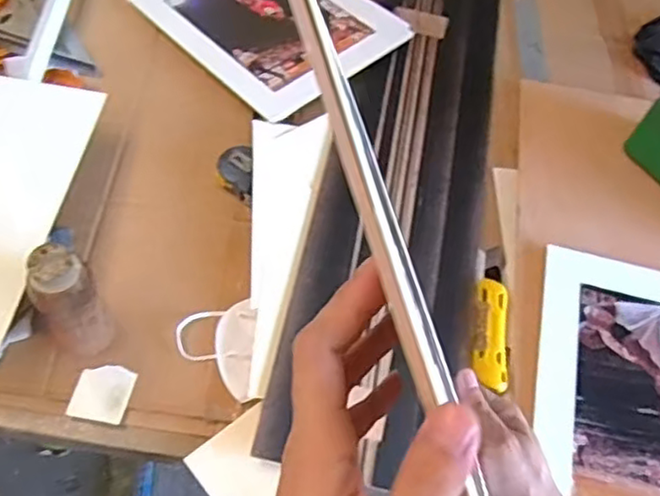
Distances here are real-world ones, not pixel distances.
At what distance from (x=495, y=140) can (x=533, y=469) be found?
0.527 metres

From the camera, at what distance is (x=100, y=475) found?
1341mm

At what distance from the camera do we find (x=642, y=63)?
98.6cm

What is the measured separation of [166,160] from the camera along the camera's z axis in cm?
85.3

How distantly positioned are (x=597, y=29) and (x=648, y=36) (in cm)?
7.5

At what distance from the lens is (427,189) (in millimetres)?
831

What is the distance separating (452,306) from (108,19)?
0.660 metres

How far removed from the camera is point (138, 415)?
66.8 cm

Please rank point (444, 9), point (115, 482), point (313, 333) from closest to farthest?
1. point (313, 333)
2. point (444, 9)
3. point (115, 482)

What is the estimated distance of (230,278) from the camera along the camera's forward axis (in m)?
0.773

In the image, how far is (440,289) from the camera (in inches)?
29.68

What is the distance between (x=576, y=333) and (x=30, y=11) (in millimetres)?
869

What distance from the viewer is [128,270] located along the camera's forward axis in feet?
2.494

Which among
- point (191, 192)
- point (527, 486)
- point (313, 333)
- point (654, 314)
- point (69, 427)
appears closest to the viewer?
point (313, 333)

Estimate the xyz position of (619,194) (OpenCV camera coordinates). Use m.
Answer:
(0.357, -0.067, 0.851)

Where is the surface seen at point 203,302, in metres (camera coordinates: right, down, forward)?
(-0.147, 0.063, 0.752)

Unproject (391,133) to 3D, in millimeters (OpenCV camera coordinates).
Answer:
(79, -151, 884)

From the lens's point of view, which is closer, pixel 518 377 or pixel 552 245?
pixel 518 377

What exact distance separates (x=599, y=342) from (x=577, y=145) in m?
0.279

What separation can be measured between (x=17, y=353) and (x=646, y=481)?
0.650m

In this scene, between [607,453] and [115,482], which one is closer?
[607,453]

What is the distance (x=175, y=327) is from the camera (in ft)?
2.366

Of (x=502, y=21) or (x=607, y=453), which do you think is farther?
(x=502, y=21)
